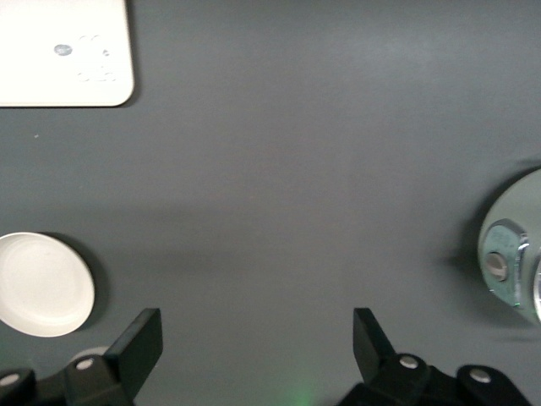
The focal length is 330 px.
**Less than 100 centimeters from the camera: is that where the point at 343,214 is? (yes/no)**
Yes

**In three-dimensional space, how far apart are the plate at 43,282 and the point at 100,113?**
The point at 100,113 lies at a distance from the plate at 43,282 of about 32.3 centimeters.

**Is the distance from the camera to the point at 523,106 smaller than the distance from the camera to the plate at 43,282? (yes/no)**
Yes

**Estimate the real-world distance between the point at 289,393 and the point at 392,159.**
The segment joining the point at 289,393 and the point at 392,159 has a length of 48.1 centimeters.

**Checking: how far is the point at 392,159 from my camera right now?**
Seen from the camera, the point at 392,159 lies at a depth of 50.4 centimeters.

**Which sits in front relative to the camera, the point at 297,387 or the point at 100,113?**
Of the point at 297,387 and the point at 100,113, the lower depth value goes to the point at 100,113.

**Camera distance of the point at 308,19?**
The camera is separated from the point at 308,19 by 45.6 centimeters.

